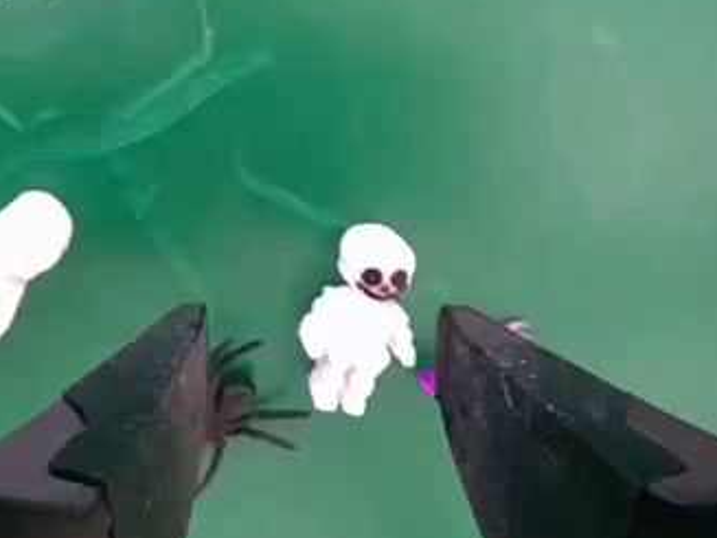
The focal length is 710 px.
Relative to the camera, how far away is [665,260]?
0.497 feet

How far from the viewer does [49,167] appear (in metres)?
0.115

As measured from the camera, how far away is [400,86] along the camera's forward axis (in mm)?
123

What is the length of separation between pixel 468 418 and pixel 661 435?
0.096ft

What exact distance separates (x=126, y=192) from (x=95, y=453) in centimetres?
6.7

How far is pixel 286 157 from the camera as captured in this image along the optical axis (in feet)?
0.406

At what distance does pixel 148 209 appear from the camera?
122 mm

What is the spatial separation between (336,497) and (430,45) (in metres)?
0.097

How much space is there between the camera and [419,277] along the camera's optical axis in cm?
14.0

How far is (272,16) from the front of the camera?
0.113 meters

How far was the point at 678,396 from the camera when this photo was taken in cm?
16.8

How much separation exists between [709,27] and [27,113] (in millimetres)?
119

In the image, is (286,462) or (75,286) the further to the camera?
(286,462)

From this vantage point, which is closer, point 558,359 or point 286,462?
point 558,359

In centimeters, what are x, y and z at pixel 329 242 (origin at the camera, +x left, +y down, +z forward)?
(0.6, -0.5, 13.3)

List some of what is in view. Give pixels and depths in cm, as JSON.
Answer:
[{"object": "black spider", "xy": [240, 409], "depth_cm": 14.3}]

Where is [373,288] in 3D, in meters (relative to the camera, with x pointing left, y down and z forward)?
(-0.002, 0.003, 0.132)
